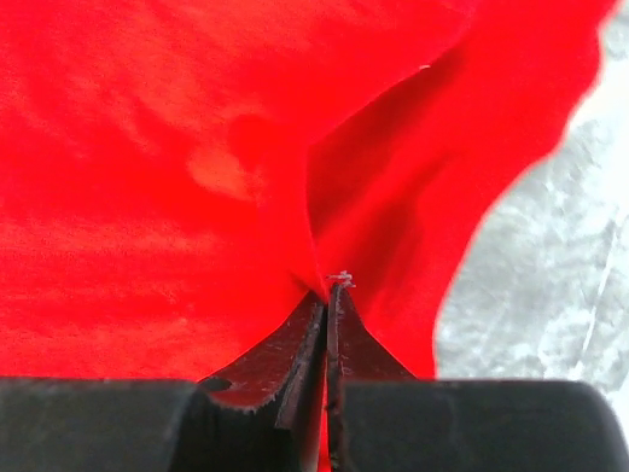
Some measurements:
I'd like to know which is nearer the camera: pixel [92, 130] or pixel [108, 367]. pixel [92, 130]
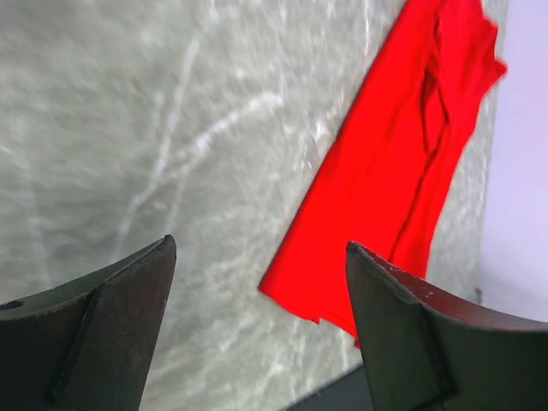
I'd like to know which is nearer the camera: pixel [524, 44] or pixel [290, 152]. pixel [290, 152]
